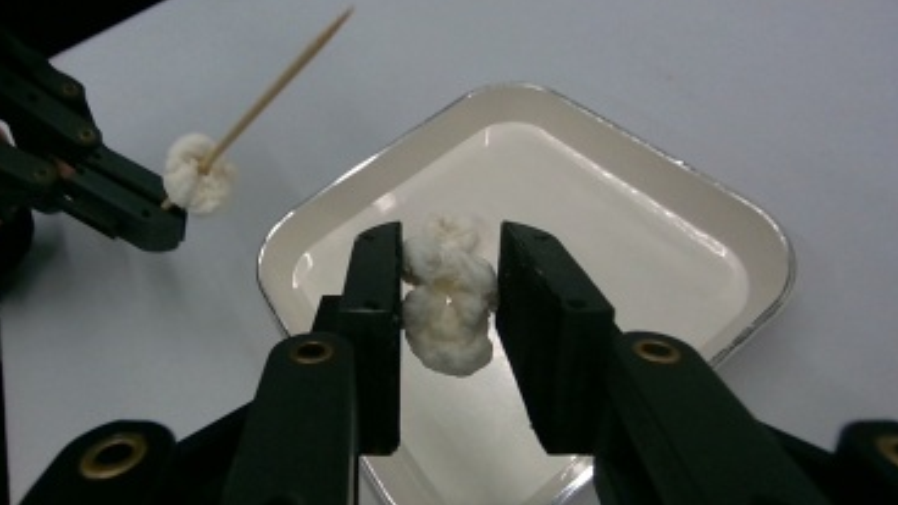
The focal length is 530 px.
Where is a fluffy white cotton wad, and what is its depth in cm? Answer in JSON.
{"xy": [198, 189], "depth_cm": 16.4}
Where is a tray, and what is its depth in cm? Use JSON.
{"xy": [513, 157], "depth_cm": 23.7}
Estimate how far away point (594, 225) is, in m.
0.204
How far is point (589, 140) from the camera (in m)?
0.222
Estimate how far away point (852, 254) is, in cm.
17.4
